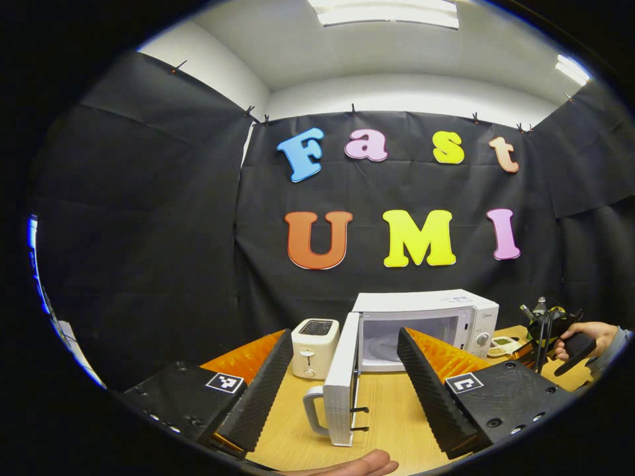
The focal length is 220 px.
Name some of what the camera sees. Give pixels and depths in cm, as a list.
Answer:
- white toaster (315, 347): 45.9 cm
- white microwave (424, 304): 50.8 cm

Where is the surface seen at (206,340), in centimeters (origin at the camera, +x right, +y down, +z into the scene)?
(-51.6, 50.0, 74.5)

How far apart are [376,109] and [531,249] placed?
1.328 m

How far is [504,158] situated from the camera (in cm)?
81.3

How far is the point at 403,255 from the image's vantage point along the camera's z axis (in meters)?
0.884

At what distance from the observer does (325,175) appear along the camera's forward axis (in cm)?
101.5

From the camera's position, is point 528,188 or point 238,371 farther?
point 528,188

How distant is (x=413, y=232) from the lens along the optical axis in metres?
0.894

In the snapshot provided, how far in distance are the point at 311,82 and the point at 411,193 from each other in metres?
1.770

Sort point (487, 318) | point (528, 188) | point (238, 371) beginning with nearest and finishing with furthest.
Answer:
point (238, 371) → point (487, 318) → point (528, 188)

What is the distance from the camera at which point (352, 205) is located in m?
0.968

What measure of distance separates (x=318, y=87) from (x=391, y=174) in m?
1.464

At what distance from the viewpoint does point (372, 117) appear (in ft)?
3.354

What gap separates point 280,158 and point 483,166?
1143mm

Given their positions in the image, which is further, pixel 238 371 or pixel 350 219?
pixel 350 219

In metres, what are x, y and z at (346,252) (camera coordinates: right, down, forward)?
(0.127, 0.072, 0.933)

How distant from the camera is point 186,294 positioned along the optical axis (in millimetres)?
722

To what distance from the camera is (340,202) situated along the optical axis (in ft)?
3.219
